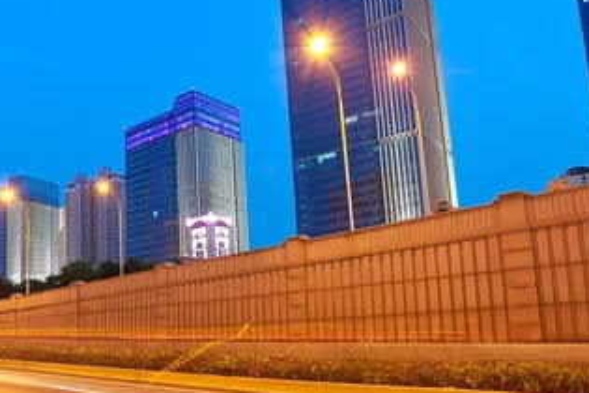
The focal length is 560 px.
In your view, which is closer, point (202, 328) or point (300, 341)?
point (300, 341)

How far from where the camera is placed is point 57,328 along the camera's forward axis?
4021 centimetres

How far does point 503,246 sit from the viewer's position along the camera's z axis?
64.1ft

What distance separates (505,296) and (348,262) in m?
6.52

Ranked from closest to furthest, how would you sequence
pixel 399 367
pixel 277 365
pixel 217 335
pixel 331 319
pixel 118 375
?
1. pixel 399 367
2. pixel 277 365
3. pixel 118 375
4. pixel 331 319
5. pixel 217 335

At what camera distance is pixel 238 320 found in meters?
27.6

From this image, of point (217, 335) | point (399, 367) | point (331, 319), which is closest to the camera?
point (399, 367)

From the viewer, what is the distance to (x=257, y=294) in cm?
2701

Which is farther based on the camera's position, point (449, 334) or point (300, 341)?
point (300, 341)

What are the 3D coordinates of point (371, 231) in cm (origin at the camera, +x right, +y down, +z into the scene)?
(305, 151, 2336)

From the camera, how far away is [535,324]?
18634 mm

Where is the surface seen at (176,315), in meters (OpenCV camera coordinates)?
(-6.82, 6.90, 31.18)

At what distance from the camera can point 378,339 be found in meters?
22.3

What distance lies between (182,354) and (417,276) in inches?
376

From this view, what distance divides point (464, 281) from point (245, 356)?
820 cm

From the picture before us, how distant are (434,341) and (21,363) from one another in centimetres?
1940

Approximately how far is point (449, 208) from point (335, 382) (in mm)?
10612

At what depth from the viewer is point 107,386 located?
17093 mm

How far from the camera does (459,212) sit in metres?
20.8

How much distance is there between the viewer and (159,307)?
32.4 metres

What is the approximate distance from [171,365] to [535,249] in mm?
12922

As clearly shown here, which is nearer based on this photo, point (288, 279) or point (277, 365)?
point (277, 365)

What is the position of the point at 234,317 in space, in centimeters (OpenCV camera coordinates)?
(-309, 620, 2786)
